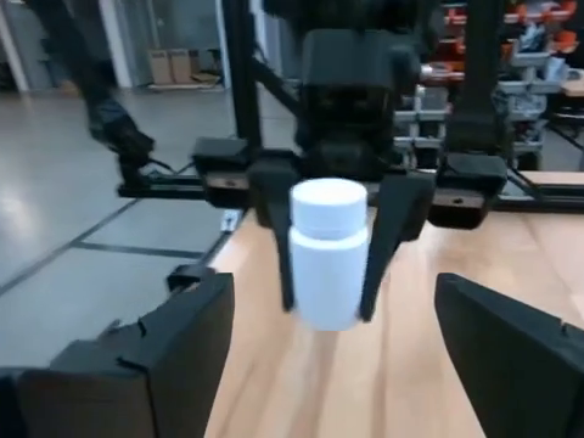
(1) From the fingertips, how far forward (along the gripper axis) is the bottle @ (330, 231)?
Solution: 0.070m
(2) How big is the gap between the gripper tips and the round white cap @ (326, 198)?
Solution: 0.075m
